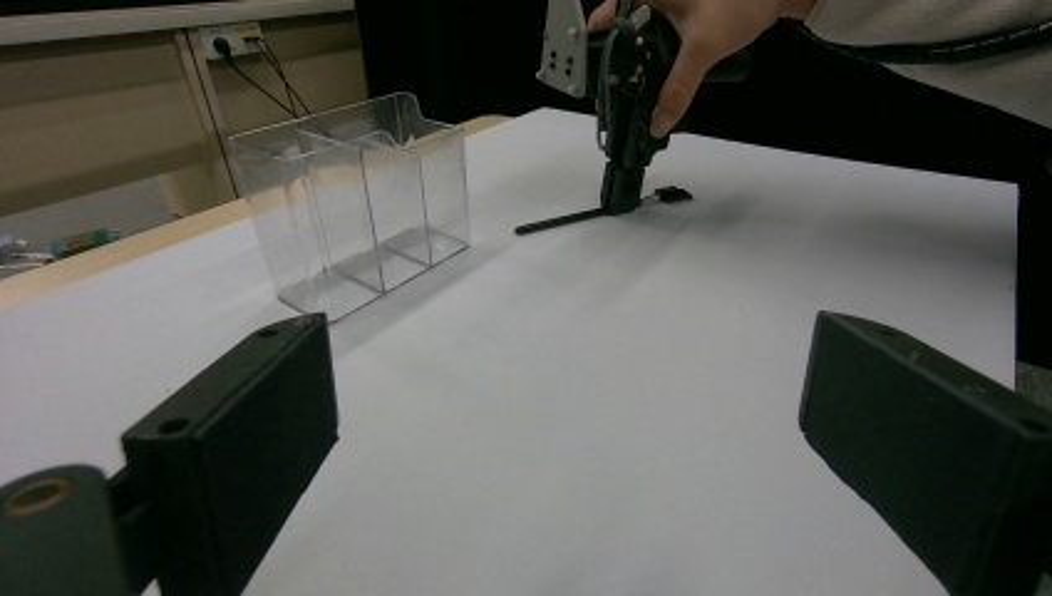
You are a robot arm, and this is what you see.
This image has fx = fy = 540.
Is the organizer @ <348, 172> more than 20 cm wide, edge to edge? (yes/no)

no

